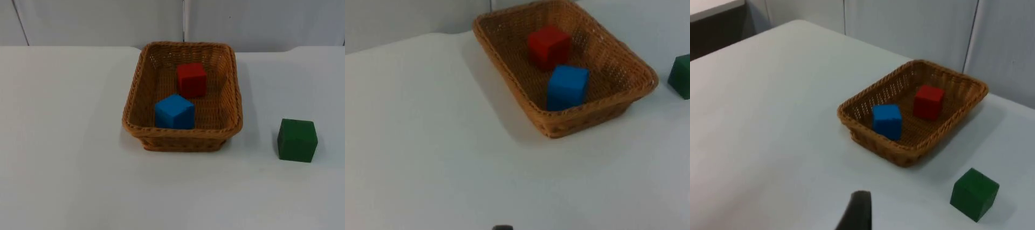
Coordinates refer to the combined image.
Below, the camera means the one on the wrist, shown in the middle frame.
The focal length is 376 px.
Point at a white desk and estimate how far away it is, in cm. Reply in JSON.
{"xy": [407, 152], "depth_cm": 54.4}
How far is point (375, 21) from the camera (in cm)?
69.4
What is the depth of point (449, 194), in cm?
49.1
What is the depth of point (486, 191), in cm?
49.2
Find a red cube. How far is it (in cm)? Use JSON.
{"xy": [549, 46], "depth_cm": 60.2}
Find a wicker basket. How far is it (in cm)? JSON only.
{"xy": [616, 100], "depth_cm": 50.4}
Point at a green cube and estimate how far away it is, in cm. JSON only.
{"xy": [680, 76], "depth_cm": 58.9}
